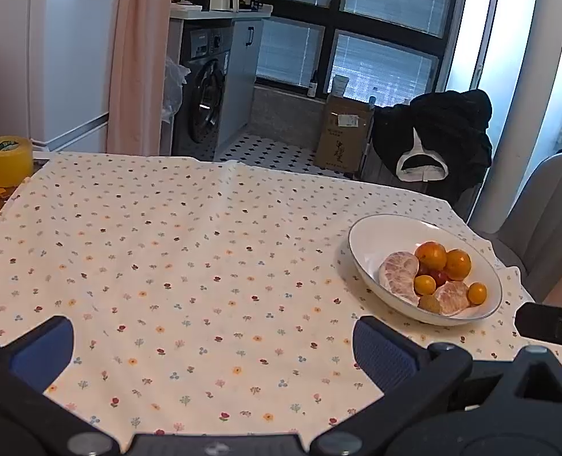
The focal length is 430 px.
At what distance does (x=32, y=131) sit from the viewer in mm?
968

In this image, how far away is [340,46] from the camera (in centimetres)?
280.5

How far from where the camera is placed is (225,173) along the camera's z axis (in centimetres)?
66.1

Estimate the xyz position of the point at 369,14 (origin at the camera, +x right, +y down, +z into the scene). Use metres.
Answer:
(0.654, -1.447, 2.631)

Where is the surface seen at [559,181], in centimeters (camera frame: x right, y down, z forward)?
(92.6, -14.2, 117.5)

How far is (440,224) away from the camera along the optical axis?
2.238 feet

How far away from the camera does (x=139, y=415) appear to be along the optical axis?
11.12 inches

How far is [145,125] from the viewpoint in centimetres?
139.7

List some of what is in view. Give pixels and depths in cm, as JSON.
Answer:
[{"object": "white plate", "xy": [368, 237], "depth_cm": 53.9}, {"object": "yellow tape roll", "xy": [7, 161], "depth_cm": 49.3}]

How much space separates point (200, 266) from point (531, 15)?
147.2cm

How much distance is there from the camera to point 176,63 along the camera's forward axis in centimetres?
165.5

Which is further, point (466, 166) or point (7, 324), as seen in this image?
point (466, 166)

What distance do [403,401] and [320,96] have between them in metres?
3.018

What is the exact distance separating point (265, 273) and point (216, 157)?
7.077ft

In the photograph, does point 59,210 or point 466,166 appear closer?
point 59,210

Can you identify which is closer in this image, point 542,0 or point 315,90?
point 542,0

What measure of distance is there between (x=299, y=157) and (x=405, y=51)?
1.074 m

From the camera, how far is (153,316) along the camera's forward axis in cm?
37.6
